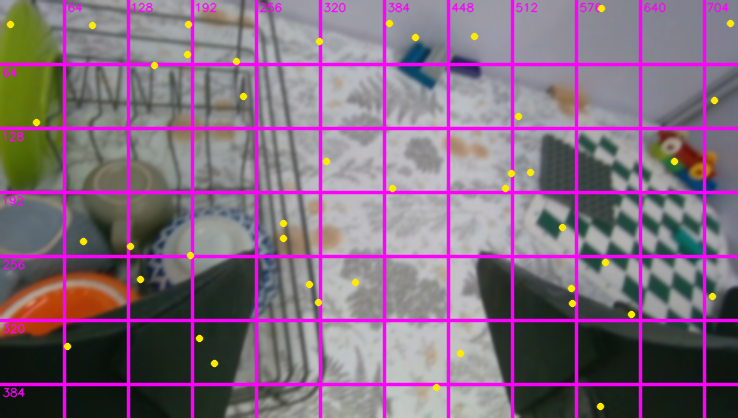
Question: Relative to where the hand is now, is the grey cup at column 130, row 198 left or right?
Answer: Left.

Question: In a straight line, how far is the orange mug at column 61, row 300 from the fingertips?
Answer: 19.9 cm.

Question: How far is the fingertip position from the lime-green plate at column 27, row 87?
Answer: 28.7 cm.

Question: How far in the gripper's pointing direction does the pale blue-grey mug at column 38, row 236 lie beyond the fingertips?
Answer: 5.5 cm.

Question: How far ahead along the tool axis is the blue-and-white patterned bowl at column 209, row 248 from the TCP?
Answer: 8.6 cm.

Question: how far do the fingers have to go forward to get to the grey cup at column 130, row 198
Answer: 11.5 cm.

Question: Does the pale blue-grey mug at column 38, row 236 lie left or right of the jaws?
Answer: Left.

